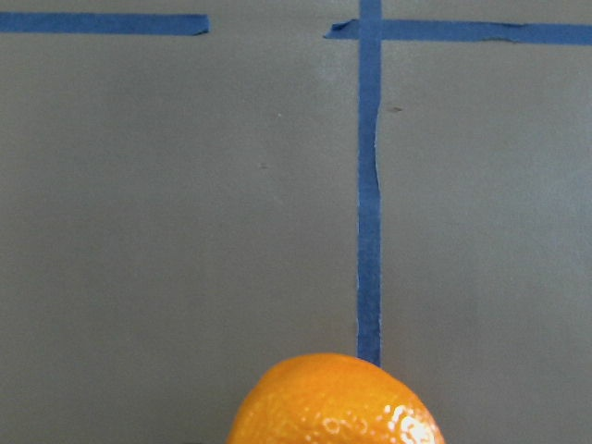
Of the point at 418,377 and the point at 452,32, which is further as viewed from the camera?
the point at 452,32

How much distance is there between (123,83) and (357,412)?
0.163 meters

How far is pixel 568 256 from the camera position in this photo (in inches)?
7.07

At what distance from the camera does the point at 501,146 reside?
0.611 feet

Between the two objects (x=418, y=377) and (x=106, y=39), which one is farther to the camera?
(x=106, y=39)

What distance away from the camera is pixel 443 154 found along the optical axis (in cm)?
18.5

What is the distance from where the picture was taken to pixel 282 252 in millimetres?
179

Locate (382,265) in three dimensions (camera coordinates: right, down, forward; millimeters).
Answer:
(36, 19, 178)

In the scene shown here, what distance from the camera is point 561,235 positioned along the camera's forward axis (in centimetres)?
18.1

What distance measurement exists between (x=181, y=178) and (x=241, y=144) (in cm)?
2.9

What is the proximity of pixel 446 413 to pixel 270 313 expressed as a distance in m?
0.080

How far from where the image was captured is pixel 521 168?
0.606 ft

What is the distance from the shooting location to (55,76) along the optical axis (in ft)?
0.622

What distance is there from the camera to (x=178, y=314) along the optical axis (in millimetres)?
175

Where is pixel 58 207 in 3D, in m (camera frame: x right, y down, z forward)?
(-0.101, -0.005, 0.181)

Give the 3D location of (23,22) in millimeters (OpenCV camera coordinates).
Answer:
(-124, -90, 193)

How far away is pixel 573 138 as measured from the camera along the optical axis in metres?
0.187

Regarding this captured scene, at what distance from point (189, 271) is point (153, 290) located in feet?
0.055

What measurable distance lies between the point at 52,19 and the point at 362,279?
0.181m

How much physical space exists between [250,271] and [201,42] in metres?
0.105
